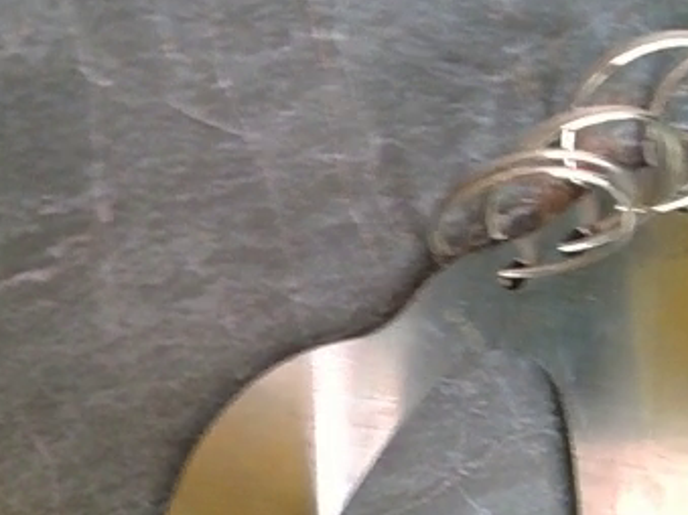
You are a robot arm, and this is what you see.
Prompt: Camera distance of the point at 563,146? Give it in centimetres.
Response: 11.1cm

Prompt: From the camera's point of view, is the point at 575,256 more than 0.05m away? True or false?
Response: true

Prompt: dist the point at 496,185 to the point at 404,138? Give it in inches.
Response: 0.6in

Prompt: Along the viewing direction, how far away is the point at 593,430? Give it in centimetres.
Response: 11.8cm

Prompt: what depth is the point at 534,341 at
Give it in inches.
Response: 4.4in

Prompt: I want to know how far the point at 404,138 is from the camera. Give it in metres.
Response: 0.100m

